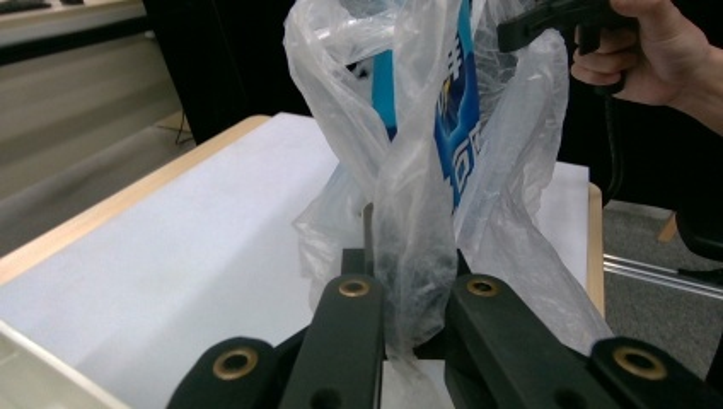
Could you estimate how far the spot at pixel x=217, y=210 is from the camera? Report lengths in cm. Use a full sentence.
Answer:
From the viewpoint of this photo, the spot at pixel x=217, y=210 is 44.0 cm away.
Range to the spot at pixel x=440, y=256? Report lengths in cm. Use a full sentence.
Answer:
The depth of the spot at pixel x=440, y=256 is 8.7 cm.
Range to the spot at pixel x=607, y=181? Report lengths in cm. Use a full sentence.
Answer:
The camera is separated from the spot at pixel x=607, y=181 by 134.3 cm.
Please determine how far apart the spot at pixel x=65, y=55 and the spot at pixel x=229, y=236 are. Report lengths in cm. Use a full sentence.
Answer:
The actual distance between the spot at pixel x=65, y=55 and the spot at pixel x=229, y=236 is close to 142.0 cm.
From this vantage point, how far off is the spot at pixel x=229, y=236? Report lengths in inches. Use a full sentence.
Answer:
The distance between the lens and the spot at pixel x=229, y=236 is 15.9 in.
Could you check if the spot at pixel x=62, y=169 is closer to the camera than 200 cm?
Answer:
Yes.
